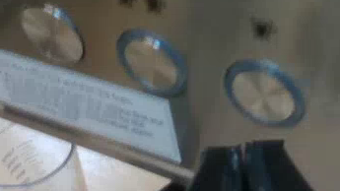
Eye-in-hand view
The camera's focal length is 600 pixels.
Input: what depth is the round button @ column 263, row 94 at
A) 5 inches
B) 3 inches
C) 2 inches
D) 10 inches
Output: A) 5 inches
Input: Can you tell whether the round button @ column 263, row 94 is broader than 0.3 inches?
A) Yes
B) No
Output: A) Yes
